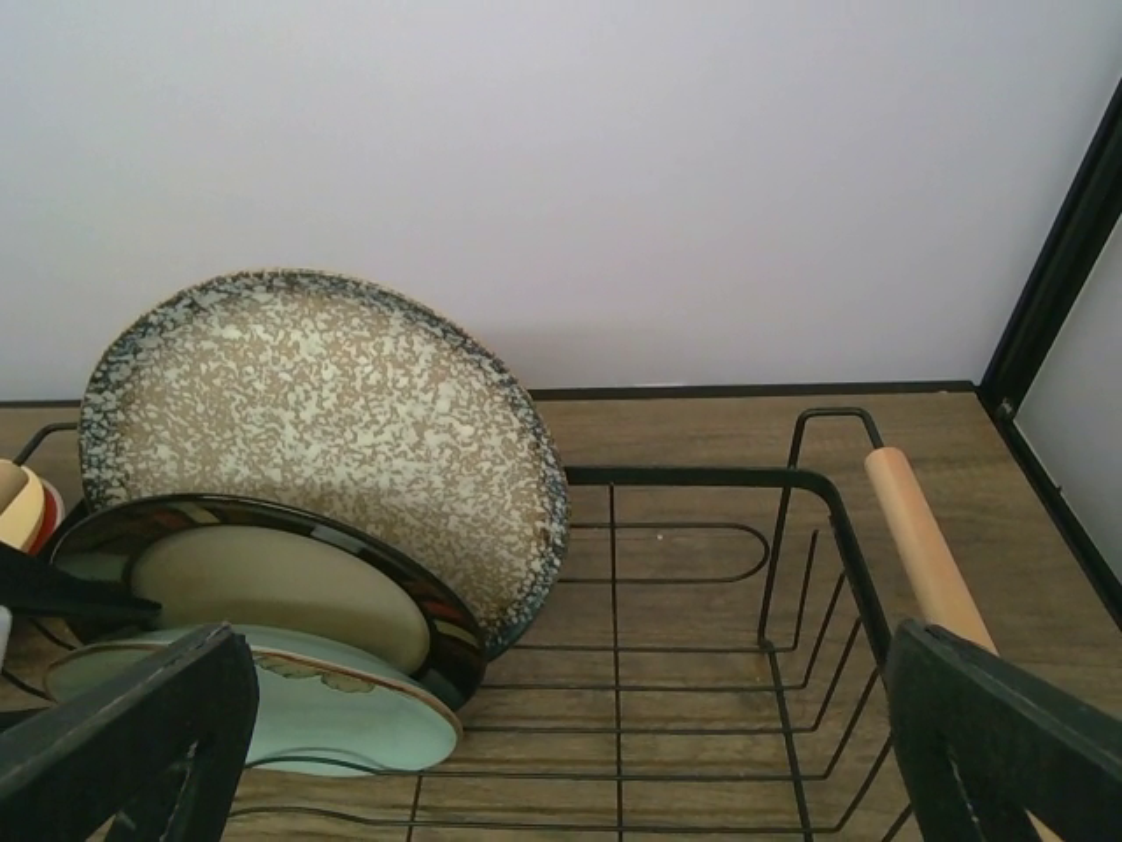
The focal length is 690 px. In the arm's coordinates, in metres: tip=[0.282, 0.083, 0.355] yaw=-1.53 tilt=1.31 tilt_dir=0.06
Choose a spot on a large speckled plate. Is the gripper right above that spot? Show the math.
Large speckled plate: pixel (309, 390)
Where the gripper would land: below the picture
Offset right in the picture ≈ -0.146 m
Offset up in the picture ≈ 0.234 m
Picture right, in the arm's axes = (cos(yaw), sin(yaw)) = (cos(-1.53), sin(-1.53)) = (0.041, -0.999)
Picture up, in the arm's axes = (-sin(yaw), cos(yaw)) = (0.999, 0.041)
Move = offset right × picture right + offset up × picture up = -0.146 × (0.041, -0.999) + 0.234 × (0.999, 0.041) = (0.228, 0.155) m
Target = tip + move = (0.282, 0.083) + (0.228, 0.155) = (0.510, 0.238) m
Distance to move = √(0.228² + 0.155²) = 0.276 m
Lined up (within 0.02 m)? 0.276 ≥ 0.02, so no
